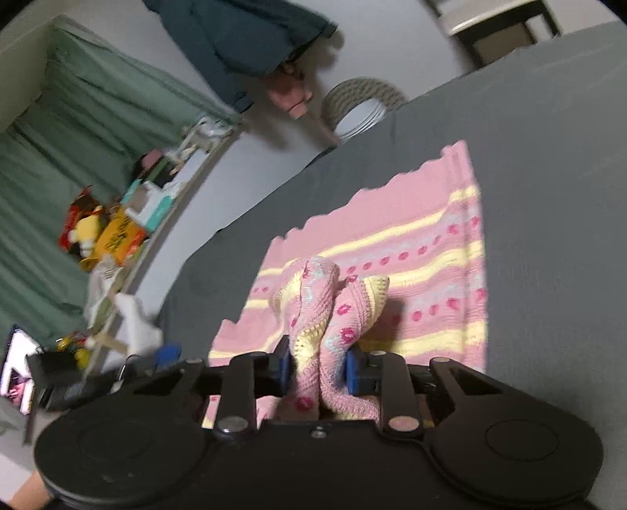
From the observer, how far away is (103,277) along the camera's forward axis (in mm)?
845

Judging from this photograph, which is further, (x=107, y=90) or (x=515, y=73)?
(x=107, y=90)

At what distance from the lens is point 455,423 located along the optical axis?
0.05 m

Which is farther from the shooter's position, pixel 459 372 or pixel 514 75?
pixel 514 75

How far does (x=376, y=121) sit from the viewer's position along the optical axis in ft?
3.51

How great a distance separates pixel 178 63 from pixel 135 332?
4.139ft

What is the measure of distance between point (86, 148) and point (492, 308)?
1992 mm

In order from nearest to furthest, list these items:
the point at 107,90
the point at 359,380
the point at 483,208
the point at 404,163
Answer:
1. the point at 359,380
2. the point at 483,208
3. the point at 404,163
4. the point at 107,90

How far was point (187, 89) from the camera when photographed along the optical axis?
1036 millimetres

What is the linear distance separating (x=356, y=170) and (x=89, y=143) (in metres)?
1.81

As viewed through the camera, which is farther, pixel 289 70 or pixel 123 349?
pixel 289 70

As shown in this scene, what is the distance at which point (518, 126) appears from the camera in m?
0.17

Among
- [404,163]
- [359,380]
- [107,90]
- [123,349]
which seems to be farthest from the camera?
[107,90]

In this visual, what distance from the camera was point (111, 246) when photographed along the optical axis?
3.446 ft

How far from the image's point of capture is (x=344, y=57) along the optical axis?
1170 millimetres

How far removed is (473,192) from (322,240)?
0.15 metres

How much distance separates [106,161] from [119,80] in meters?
0.57

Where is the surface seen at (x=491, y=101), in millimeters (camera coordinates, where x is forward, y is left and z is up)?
(214, -169, 168)

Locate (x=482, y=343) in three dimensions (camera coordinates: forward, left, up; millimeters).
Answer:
(125, -80, -35)

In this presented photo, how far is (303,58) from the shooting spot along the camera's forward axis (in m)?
1.21

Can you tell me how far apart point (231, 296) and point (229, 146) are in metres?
1.02

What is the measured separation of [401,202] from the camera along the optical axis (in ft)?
0.74

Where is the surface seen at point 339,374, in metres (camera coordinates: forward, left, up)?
(0.109, -0.007, -0.040)
